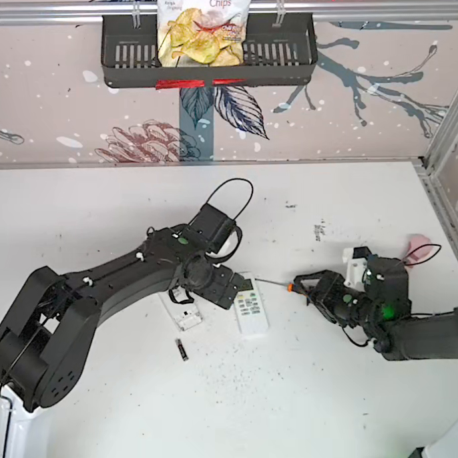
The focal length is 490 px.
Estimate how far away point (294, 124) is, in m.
1.209
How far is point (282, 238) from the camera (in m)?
1.094
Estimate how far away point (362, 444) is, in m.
0.820
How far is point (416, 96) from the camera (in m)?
1.130
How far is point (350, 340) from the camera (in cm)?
85.1
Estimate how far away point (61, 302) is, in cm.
55.3
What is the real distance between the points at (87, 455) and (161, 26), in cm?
76.3
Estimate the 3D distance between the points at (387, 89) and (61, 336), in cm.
95.3
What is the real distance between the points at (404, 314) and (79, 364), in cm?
52.8
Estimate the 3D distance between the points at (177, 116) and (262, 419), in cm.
69.5
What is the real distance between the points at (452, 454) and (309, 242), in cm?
53.3
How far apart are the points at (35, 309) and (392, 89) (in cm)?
96.1
